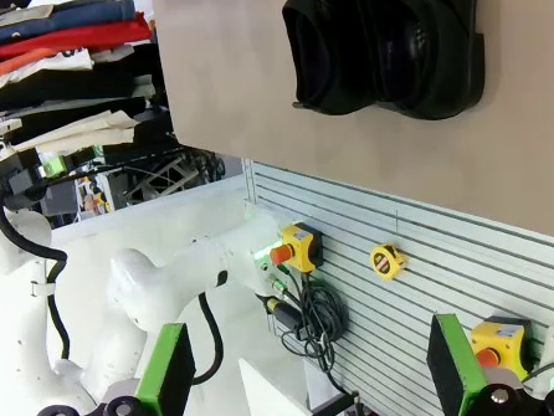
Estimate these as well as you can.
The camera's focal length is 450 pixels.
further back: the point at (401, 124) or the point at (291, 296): the point at (291, 296)
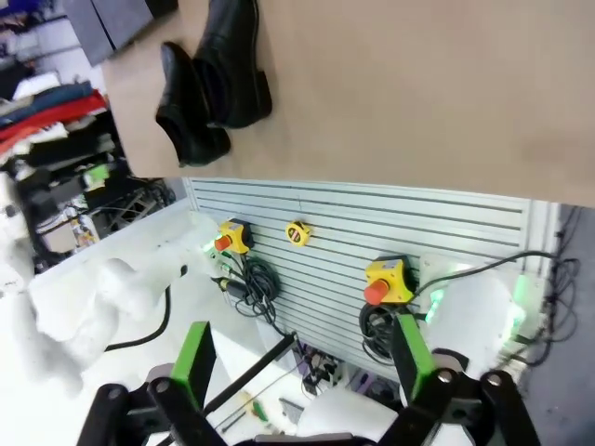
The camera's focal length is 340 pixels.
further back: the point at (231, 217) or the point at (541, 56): the point at (231, 217)
